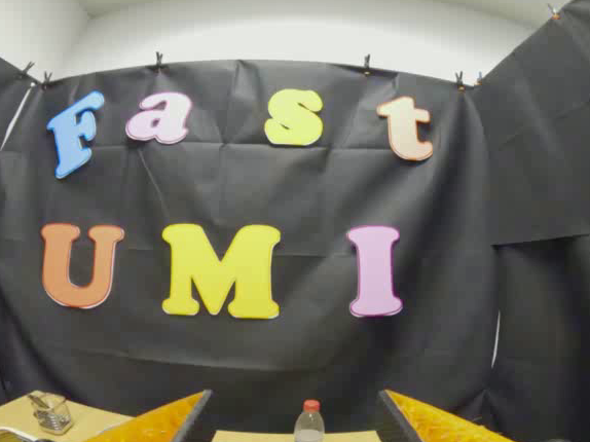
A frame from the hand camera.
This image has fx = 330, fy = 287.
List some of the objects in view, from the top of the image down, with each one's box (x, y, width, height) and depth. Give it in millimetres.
1. yellow letter: [264, 88, 59, 58]; 999 mm
2. blue letter: [47, 90, 57, 89]; 900 mm
3. pink letter: [125, 93, 67, 52]; 952 mm
4. orange letter: [376, 97, 57, 64]; 1026 mm
5. orange letter: [41, 223, 83, 85]; 865 mm
6. yellow letter: [162, 224, 119, 95]; 948 mm
7. pink letter: [346, 226, 56, 91]; 955 mm

